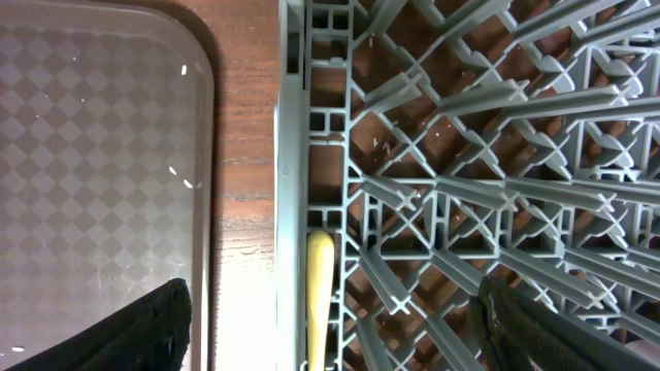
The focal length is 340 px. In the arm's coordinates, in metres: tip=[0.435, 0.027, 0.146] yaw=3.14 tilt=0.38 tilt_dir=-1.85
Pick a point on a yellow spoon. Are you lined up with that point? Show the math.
Yellow spoon: at (320, 240)
Spot straight below the gripper: (306, 221)
Offset right in the picture ≈ 0.008 m
Offset up in the picture ≈ -0.010 m
Picture right, in the arm's axes = (cos(yaw), sin(yaw)) = (cos(3.14), sin(3.14)) = (-1.000, 0.002)
Picture up, in the arm's axes = (-sin(yaw), cos(yaw)) = (-0.002, -1.000)
Move = offset right × picture right + offset up × picture up = 0.008 × (-1.000, 0.002) + (-0.010) × (-0.002, -1.000) = (-0.008, 0.010) m
New position = tip + move = (0.435, 0.027) + (-0.008, 0.010) = (0.427, 0.037) m
Distance to move = √((-0.008)² + 0.010²) = 0.013 m
Lined up (within 0.02 m)? 0.013 < 0.02, so yes
